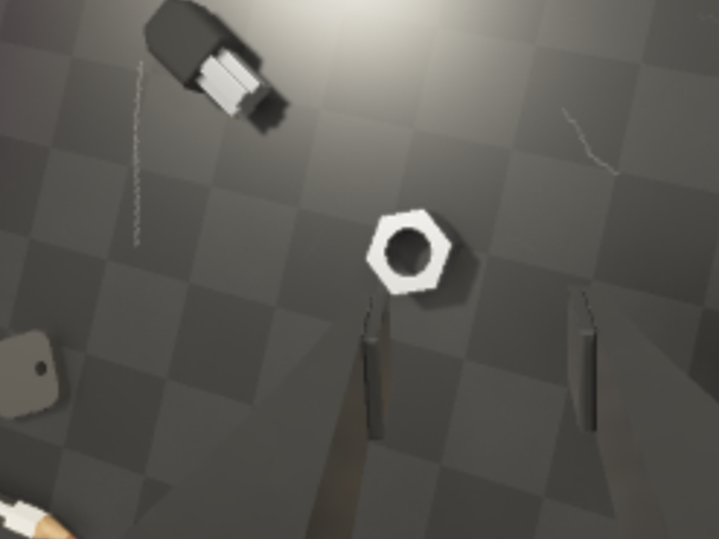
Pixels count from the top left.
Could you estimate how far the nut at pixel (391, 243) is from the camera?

Estimated at 242 millimetres.

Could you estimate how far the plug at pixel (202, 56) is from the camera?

Estimated at 255 millimetres.

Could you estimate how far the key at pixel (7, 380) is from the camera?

Estimated at 291 millimetres.

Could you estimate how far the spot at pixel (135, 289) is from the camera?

Estimated at 279 millimetres.

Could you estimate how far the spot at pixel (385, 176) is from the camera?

Estimated at 250 millimetres.

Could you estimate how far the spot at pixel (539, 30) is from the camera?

Estimated at 233 millimetres.

